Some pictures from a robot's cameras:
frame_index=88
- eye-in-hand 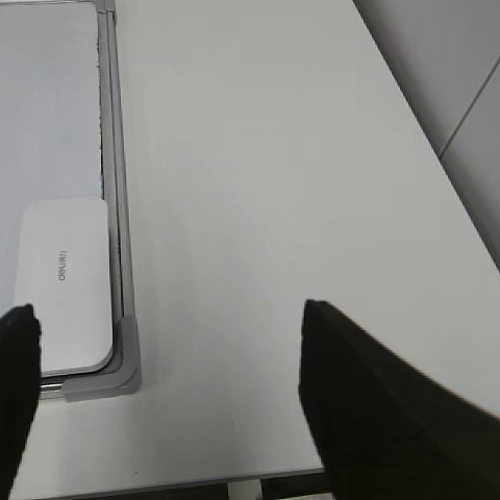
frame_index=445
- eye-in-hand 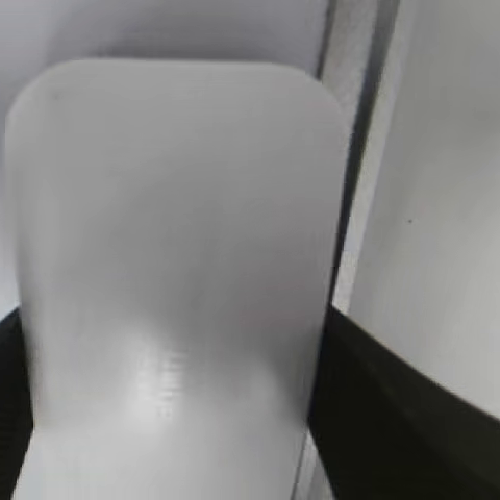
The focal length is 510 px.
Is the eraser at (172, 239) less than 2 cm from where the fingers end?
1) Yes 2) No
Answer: 2
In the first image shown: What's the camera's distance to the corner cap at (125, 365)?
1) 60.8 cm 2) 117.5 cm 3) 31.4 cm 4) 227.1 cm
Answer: 3
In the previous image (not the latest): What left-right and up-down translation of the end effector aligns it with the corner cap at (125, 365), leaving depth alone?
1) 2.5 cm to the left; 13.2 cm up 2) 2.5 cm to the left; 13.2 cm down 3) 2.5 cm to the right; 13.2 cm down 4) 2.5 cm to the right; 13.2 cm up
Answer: 2
